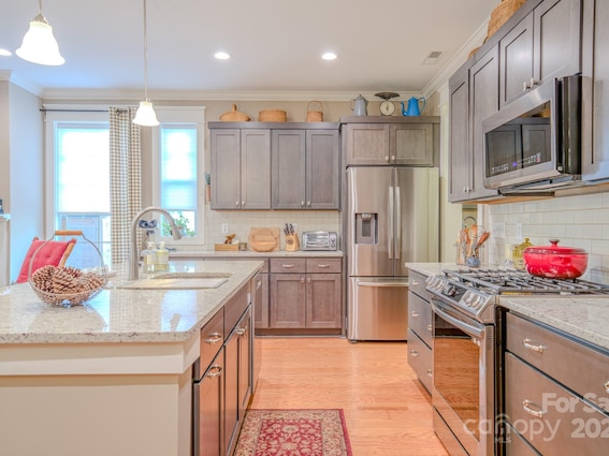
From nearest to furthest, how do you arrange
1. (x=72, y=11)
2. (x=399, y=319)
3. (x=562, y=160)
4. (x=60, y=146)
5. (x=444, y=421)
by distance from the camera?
(x=562, y=160) → (x=444, y=421) → (x=72, y=11) → (x=399, y=319) → (x=60, y=146)

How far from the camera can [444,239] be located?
158 inches

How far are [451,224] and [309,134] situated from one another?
1.84 meters

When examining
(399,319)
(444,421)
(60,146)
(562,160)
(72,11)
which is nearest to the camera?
(562,160)

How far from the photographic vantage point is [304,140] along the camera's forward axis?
175 inches

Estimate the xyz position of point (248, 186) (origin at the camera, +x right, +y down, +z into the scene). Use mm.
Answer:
(-639, -481, 4481)

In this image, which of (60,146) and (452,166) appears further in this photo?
(60,146)

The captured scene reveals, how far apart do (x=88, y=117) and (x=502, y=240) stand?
4627 millimetres

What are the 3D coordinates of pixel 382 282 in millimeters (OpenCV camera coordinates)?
(803, 560, 3976)

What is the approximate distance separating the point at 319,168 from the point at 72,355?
3621 mm

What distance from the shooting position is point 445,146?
4.01 metres

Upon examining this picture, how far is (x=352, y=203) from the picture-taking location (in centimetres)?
401

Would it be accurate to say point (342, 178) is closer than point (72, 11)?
No

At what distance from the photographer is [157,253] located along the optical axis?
2.50 meters

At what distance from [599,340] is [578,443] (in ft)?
1.12

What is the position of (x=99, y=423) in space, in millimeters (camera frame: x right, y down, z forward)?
(-577, 550, 1104)

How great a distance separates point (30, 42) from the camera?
5.91 ft

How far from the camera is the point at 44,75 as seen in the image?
4.17 m

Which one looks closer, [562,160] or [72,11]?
[562,160]

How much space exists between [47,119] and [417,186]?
4327 millimetres

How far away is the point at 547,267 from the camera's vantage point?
1.93 meters

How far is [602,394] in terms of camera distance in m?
1.05

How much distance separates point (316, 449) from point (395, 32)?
10.2 ft
